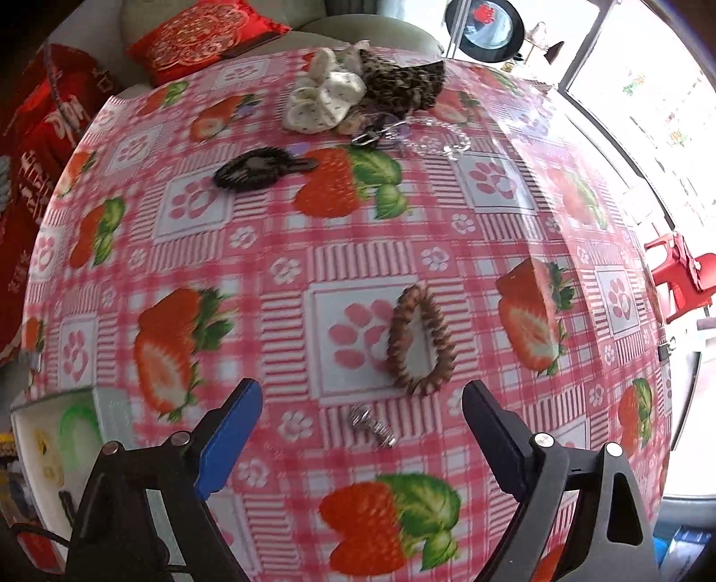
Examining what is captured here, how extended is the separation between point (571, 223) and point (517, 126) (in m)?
0.15

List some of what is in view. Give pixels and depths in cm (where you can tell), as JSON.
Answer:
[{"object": "brown beaded bracelet", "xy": [421, 340]}, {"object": "tablecloth", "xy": [278, 233], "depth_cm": 17.7}, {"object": "small silver ring", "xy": [374, 425]}]

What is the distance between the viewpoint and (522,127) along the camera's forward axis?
0.805 feet

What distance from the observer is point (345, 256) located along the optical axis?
0.574 ft

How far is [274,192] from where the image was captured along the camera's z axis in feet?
0.61

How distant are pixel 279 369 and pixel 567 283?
22.7 centimetres

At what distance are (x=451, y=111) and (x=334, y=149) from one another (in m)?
0.15

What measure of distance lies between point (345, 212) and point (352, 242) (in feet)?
0.08

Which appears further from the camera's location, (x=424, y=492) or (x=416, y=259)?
(x=416, y=259)

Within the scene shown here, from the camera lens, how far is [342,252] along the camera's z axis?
17.5 centimetres

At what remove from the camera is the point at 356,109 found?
0.689 feet

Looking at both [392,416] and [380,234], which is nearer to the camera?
[392,416]

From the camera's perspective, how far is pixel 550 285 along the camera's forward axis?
180 millimetres

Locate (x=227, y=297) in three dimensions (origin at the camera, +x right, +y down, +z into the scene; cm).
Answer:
(-8.5, -0.5, 16.1)

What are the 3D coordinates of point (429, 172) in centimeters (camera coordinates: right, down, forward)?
(5.7, -11.0, 20.3)

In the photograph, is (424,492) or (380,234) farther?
(380,234)

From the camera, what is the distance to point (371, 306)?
0.17m

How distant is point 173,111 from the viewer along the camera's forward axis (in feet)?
0.74
